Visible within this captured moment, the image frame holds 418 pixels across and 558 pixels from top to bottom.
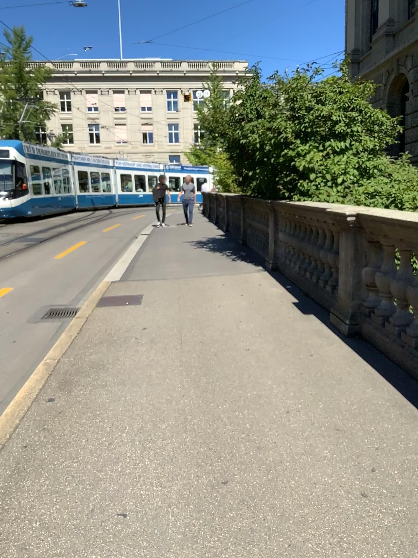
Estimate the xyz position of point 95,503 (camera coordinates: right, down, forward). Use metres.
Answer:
(-0.50, 0.99, 2.04)

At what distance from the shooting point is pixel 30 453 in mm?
2438

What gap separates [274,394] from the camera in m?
2.97

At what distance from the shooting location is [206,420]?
2.70 metres

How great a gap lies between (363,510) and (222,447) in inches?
30.2

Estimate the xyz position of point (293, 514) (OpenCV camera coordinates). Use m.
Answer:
(0.34, 0.97, 1.91)

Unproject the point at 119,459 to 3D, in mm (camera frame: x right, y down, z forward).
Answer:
(-454, 918, 2346)

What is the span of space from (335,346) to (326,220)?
1361mm

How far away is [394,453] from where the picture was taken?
90.4 inches

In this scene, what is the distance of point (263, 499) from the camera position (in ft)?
6.59

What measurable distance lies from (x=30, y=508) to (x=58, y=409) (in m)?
0.87

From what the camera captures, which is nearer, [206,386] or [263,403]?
[263,403]

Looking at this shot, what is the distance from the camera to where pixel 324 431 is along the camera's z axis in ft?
8.25

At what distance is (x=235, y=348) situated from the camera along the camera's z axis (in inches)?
150

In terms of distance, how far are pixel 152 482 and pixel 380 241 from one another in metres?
2.42

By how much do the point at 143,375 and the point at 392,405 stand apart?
1.68 meters

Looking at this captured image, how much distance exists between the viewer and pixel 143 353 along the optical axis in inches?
150

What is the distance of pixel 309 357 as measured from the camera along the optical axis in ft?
11.6

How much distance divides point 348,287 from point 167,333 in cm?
166
